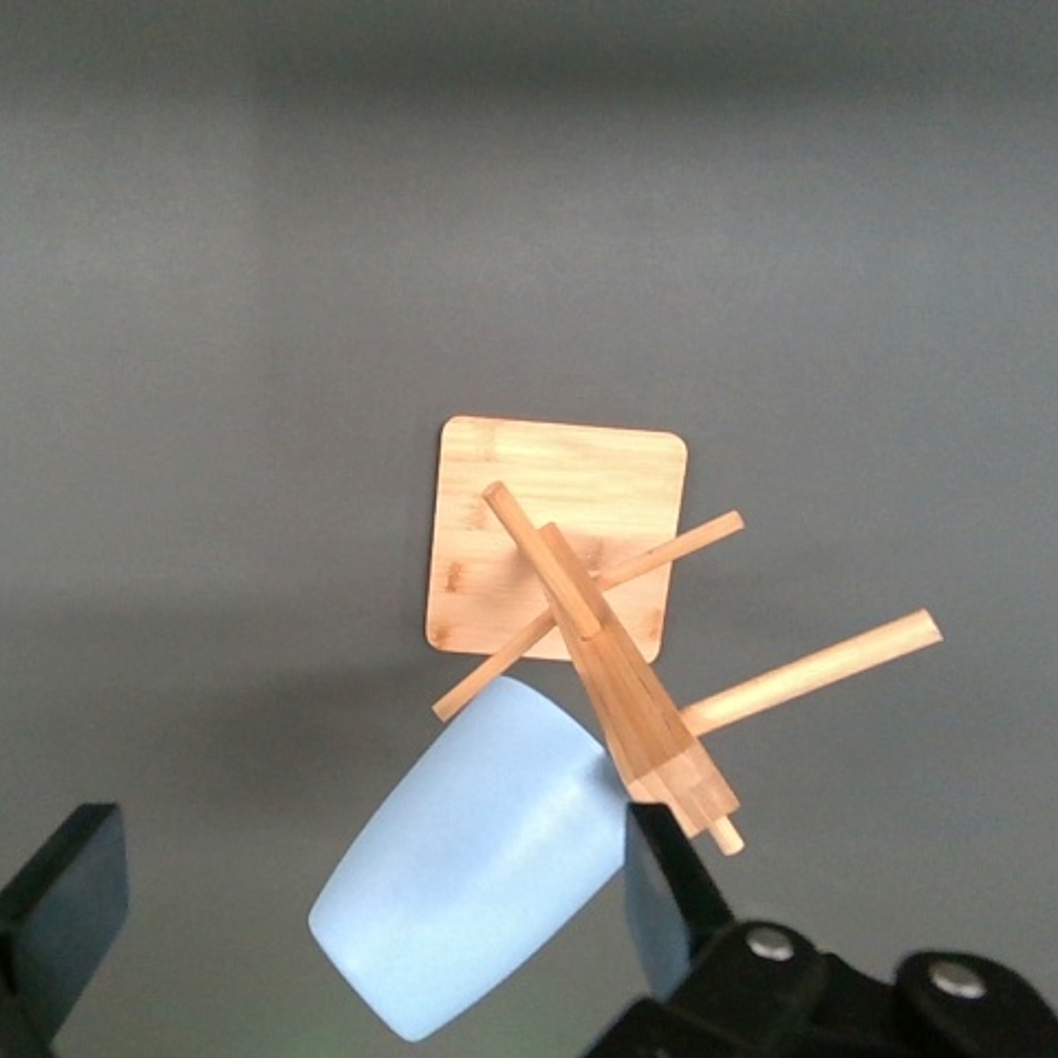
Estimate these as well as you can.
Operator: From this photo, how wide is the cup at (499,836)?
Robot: 68 millimeters
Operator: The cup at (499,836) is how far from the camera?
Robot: 264 millimeters
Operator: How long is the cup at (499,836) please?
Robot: 108 millimeters
